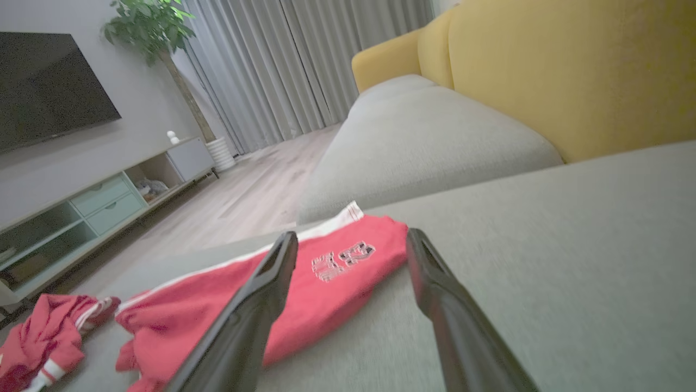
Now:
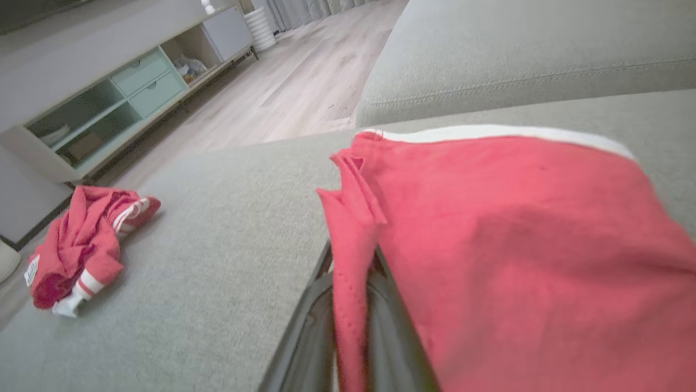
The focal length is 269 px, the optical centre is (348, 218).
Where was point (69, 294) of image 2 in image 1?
[28, 386]
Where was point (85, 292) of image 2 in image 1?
[47, 378]
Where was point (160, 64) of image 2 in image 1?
[122, 186]
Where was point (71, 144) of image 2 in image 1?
[14, 266]
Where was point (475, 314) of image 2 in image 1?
[333, 323]
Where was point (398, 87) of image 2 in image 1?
[323, 196]
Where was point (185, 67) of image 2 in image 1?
[146, 188]
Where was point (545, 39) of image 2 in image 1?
[414, 159]
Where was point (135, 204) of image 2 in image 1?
[99, 303]
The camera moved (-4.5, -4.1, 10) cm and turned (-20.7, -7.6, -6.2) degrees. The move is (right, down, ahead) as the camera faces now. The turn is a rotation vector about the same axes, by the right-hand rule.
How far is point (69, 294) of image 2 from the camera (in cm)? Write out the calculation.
In image 1: (28, 386)
Lens distortion: too large to triangulate
Estimated depth: about 25.0 cm
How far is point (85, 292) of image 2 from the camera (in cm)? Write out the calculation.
In image 1: (47, 378)
Lens distortion: too large to triangulate
Estimated depth: about 23.6 cm
